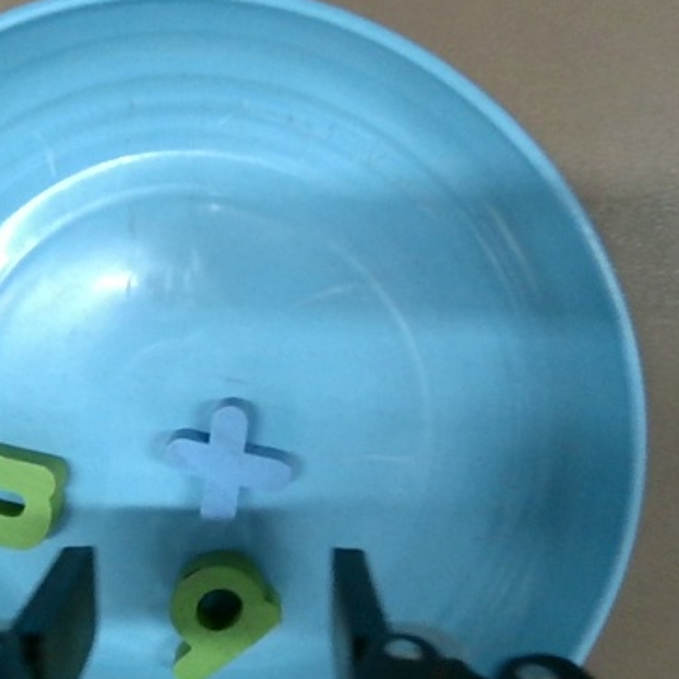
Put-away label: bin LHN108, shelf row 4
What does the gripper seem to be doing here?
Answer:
It seems to be reaching to pick up one of the small pieces.
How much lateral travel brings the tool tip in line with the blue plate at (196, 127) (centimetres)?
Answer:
0.3 centimeters to the left
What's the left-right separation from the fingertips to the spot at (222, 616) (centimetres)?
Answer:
0.2 centimeters to the right
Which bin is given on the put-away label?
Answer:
Bin LHN108
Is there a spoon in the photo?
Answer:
No, there isn't.
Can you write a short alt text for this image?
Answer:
A dark gripper hovers over a blue dish holding two green pieces and a pale plus-shaped piece.
